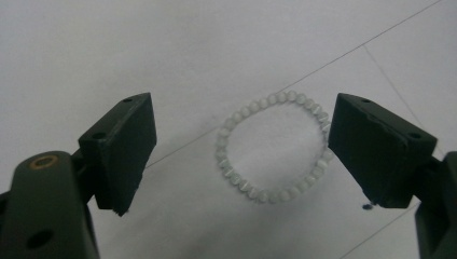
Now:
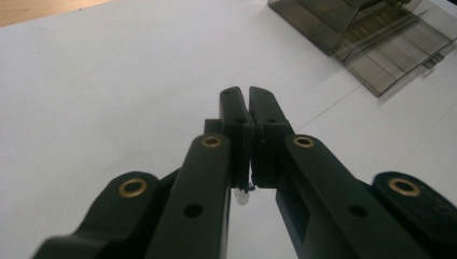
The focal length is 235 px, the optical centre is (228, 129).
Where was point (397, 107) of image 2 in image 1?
out of view
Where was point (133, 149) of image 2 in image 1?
[187, 10]
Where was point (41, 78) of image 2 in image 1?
out of view
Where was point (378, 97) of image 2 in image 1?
out of view
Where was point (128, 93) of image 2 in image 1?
out of view
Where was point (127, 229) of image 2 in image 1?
on the gripper
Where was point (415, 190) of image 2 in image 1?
on the gripper
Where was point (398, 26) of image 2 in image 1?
out of view
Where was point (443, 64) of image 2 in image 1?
out of view
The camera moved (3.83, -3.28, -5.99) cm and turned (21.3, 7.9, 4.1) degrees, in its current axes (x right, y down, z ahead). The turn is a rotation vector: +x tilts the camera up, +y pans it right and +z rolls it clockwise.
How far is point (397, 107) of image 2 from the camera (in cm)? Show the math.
In image 1: out of view, so can't triangulate
Estimated depth ≈ 28.9 cm
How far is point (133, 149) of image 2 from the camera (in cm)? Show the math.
In image 1: (187, 10)
Lens distortion: small
With the camera's turn undone = (187, 10) rotated by (-21.3, -7.9, -4.1) degrees = (154, 108)
Parallax in y = 108 - 149 = -41 px
Pixels from centre = 108 - 129 = -21 px
Depth = (focal length * move down - pixels from centre * move ahead) / parallax = (235 * (-3.28) - (-21) * (-5.99)) / (-41) = (-770.8 - 125.79) / (-41) = -896.59 / (-41) = 21.9 cm
